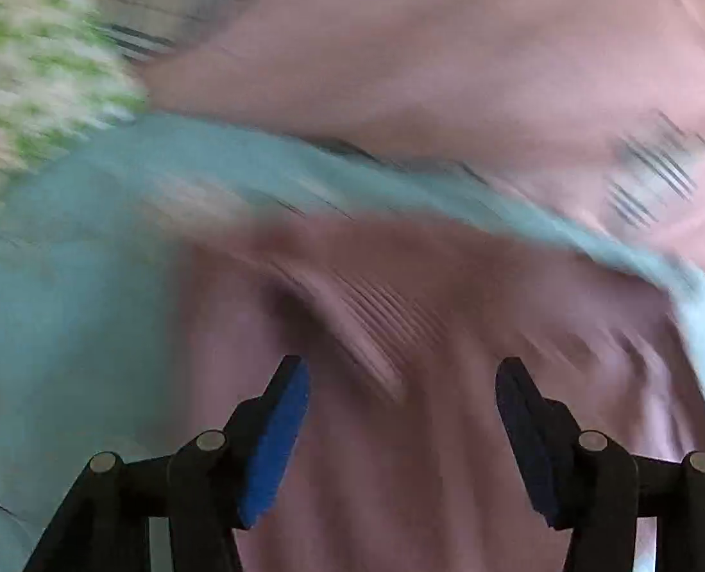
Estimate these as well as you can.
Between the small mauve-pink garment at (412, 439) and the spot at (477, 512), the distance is 6 centimeters.
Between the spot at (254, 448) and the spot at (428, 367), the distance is 18 centimeters.
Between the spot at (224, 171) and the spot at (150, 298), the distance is 12 centimeters.
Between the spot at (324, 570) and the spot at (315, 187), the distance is 26 centimeters.
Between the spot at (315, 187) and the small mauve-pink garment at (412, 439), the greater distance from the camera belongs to the spot at (315, 187).
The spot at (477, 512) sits 19 centimeters from the camera.
